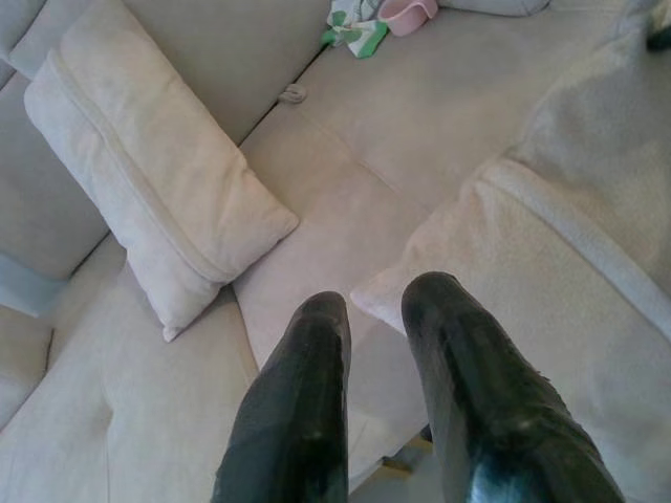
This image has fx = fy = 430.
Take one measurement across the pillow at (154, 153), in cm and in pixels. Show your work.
Actual size ~ 23.3 cm
Opposite edges: (94, 202), (207, 111)
Apparent size = sqrt((207 - 94)**2 + (202 - 111)**2) = 145 px
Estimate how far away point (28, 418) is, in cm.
92.2
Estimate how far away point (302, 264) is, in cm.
56.0
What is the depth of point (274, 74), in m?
0.84
